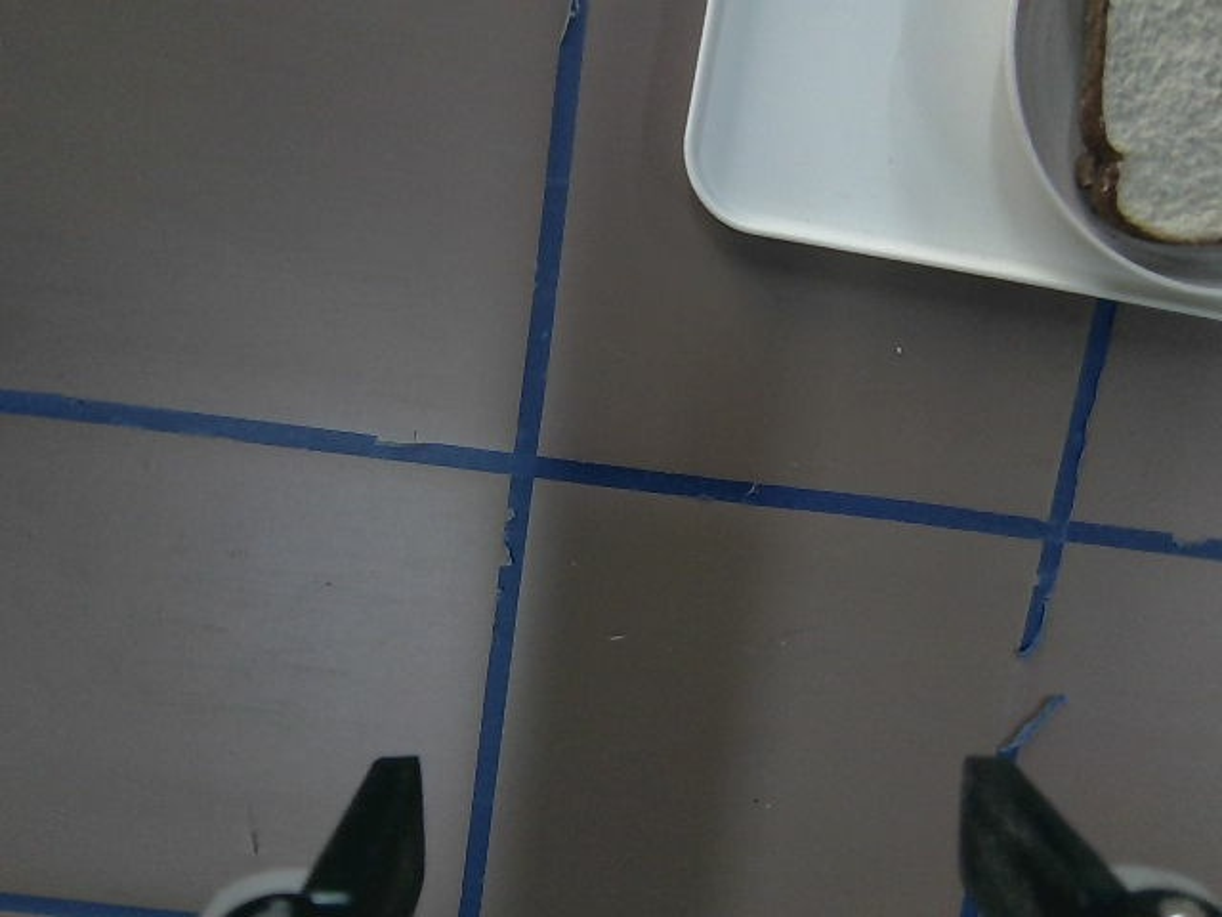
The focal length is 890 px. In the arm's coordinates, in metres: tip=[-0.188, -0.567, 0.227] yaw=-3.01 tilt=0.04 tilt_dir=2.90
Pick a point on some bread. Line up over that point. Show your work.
Bread: pixel (1152, 81)
Spot straight below the gripper: (627, 525)
Gap right in the image ≈ 0.196 m
Gap up in the image ≈ 0.173 m
Image right, in the arm's axes = (cos(yaw), sin(yaw)) = (cos(-3.01), sin(-3.01)) = (-0.991, -0.131)
Image up, in the arm's axes = (-sin(yaw), cos(yaw)) = (0.131, -0.991)
Move = gap right · image right + gap up · image up = 0.196 · (-0.991, -0.131) + 0.173 · (0.131, -0.991) = (-0.172, -0.197) m
Target = tip + move = (-0.188, -0.567) + (-0.172, -0.197) = (-0.360, -0.764) m
Length of the move = √((-0.172)² + (-0.197)²) = 0.262 m
Lined up before moving (within 0.02 m)? 0.262 ≥ 0.02, so no
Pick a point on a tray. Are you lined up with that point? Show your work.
Tray: pixel (854, 123)
Spot straight below the gripper: (627, 525)
Gap right in the image ≈ 0.096 m
Gap up in the image ≈ 0.167 m
Image right, in the arm's axes = (cos(yaw), sin(yaw)) = (cos(-3.01), sin(-3.01)) = (-0.991, -0.131)
Image up, in the arm's axes = (-sin(yaw), cos(yaw)) = (0.131, -0.991)
Move = gap right · image right + gap up · image up = 0.096 · (-0.991, -0.131) + 0.167 · (0.131, -0.991) = (-0.073, -0.178) m
Target = tip + move = (-0.188, -0.567) + (-0.073, -0.178) = (-0.261, -0.745) m
Length of the move = √((-0.073)² + (-0.178)²) = 0.192 m
Lined up (within 0.02 m)? 0.192 ≥ 0.02, so no
